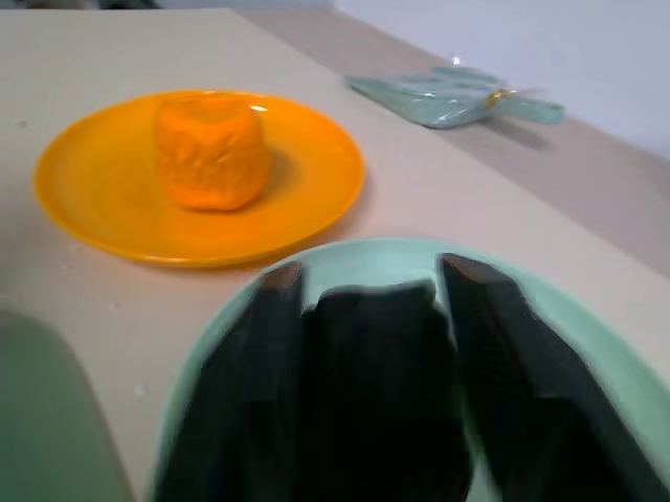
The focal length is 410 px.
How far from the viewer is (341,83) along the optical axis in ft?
1.43

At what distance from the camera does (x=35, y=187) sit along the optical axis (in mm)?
223

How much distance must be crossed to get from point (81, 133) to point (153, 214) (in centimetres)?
9.9

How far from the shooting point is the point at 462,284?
0.08 meters

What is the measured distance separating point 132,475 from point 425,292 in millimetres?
120

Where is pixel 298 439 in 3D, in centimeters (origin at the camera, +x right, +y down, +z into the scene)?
(-0.5, 3.0, 6.6)

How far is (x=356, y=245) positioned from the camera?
219mm

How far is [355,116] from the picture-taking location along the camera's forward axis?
37.7cm

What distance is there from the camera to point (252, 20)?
0.59 meters

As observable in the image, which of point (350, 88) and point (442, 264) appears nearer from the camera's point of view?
point (442, 264)

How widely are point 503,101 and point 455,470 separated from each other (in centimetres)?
38.4

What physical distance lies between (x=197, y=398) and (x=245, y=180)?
0.19 meters

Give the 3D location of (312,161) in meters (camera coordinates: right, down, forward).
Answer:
(-0.013, -0.062, 0.291)

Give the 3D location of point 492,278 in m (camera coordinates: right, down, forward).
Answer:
(0.030, 0.005, 0.077)

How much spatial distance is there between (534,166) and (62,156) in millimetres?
351

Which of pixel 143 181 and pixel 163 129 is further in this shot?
pixel 143 181

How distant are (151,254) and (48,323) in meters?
0.05

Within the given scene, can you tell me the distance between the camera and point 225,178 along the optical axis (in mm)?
229

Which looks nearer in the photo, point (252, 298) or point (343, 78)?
point (252, 298)

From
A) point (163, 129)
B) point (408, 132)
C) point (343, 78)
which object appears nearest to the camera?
point (163, 129)

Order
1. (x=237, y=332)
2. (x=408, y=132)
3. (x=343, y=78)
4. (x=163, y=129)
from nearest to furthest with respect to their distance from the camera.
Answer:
(x=237, y=332)
(x=163, y=129)
(x=408, y=132)
(x=343, y=78)

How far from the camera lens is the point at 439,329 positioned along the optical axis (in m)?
0.09

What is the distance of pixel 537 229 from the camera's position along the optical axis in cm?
27.5
